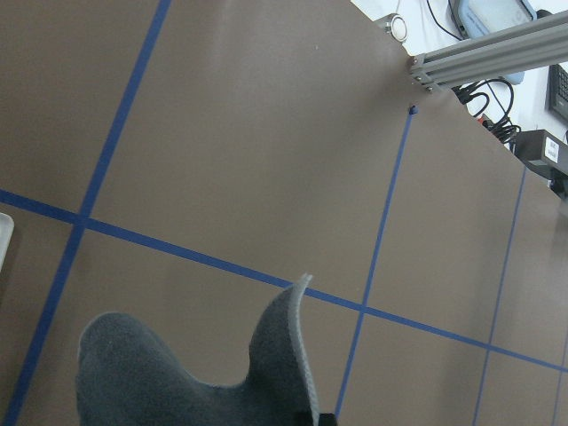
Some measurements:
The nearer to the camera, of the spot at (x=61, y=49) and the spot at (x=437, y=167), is the spot at (x=61, y=49).
